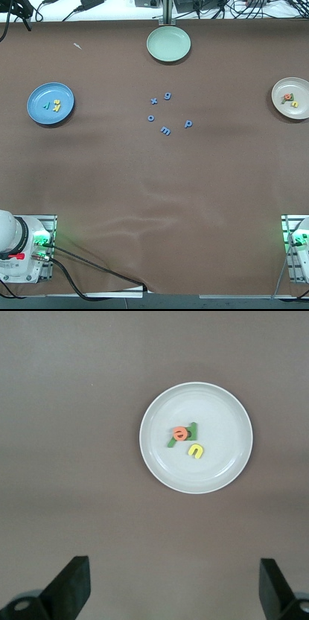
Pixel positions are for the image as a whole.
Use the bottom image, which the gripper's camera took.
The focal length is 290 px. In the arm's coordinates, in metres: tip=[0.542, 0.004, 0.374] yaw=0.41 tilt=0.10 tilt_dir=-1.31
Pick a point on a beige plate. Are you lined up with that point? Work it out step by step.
Beige plate: at (202, 478)
Where the gripper would land: (191, 448)
Offset right in the picture ≈ 0.019 m
Offset up in the picture ≈ -0.056 m
Picture right, in the arm's axes = (cos(yaw), sin(yaw)) = (cos(0.41), sin(0.41)) = (0.917, 0.399)
Picture up, in the arm's axes = (-sin(yaw), cos(yaw)) = (-0.399, 0.917)
Move = offset right × picture right + offset up × picture up = 0.019 × (0.917, 0.399) + (-0.056) × (-0.399, 0.917) = (0.040, -0.044) m
Goal = tip + move = (0.542, 0.004) + (0.040, -0.044) = (0.582, -0.040) m
Length of the move = √(0.040² + (-0.044)²) = 0.059 m
Lined up (within 0.02 m)? 0.059 ≥ 0.02, so no
